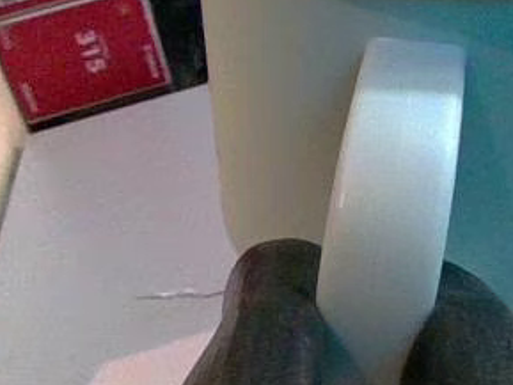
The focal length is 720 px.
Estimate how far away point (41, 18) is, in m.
0.668
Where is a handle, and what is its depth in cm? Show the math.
Location: (393, 185)
Edge pixels: (328, 216), (446, 233)
Size in the image = sqrt((446 - 328)^2 + (233 - 216)^2) = 119 px
Actual size ≈ 1.2 cm
Distance from the camera = focal length * actual size / size in the image = 720 * 1.2 / 119 = 7.3 cm
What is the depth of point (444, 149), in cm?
7.7
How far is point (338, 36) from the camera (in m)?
0.087
